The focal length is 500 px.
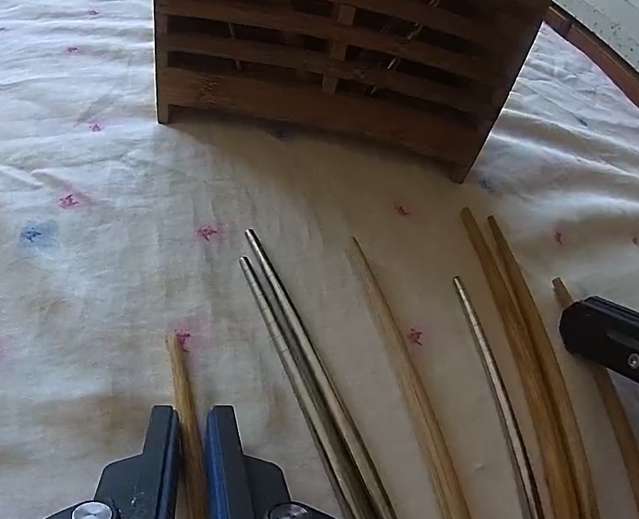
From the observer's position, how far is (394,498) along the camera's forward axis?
4.78 inches

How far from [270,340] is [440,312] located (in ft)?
0.20

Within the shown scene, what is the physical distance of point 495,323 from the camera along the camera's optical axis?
0.560ft

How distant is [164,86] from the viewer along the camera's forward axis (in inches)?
7.21

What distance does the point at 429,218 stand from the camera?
19.5cm

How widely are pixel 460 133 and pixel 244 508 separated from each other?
0.17 metres

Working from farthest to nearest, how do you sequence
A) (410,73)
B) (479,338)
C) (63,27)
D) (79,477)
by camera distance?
(63,27) > (410,73) > (479,338) > (79,477)

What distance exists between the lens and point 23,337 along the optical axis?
0.391 feet

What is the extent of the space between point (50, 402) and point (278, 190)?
109mm

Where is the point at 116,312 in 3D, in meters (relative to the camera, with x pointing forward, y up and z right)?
(0.133, -0.015, -0.057)

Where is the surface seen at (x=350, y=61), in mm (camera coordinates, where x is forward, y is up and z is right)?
(179, 74, 15)

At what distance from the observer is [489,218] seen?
0.20 m

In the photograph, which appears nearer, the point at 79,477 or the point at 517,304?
the point at 79,477

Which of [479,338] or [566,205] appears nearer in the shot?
[479,338]

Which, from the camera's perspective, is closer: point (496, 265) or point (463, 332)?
point (463, 332)

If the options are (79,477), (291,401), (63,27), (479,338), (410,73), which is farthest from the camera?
(63,27)

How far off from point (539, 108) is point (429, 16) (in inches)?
6.92

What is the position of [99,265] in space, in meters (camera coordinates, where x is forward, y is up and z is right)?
(0.141, -0.001, -0.066)

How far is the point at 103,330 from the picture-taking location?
128mm

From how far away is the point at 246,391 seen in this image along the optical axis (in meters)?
0.13

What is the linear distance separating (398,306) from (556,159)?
163 millimetres

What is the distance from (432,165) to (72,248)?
0.15 m

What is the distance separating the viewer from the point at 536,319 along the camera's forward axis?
0.570 ft
